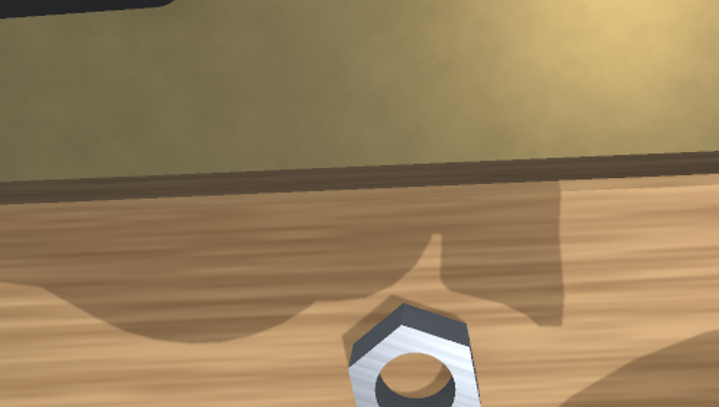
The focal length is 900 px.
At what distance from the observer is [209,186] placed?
0.681 feet

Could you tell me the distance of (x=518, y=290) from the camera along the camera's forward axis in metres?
0.20

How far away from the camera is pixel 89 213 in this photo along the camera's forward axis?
198 mm

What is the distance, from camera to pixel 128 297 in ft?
0.66

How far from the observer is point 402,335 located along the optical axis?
185mm

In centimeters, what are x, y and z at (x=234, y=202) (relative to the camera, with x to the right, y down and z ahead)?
(-2.7, 0.0, 19.6)

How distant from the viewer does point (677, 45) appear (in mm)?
1005

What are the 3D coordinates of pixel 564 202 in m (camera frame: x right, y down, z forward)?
(0.044, 0.000, 0.190)

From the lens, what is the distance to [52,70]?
106.8 cm

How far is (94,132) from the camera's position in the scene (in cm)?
108.2

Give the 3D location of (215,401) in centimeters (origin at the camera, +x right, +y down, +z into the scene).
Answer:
(-3.2, 4.5, 20.7)

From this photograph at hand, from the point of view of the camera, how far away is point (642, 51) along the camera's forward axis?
101.0 cm
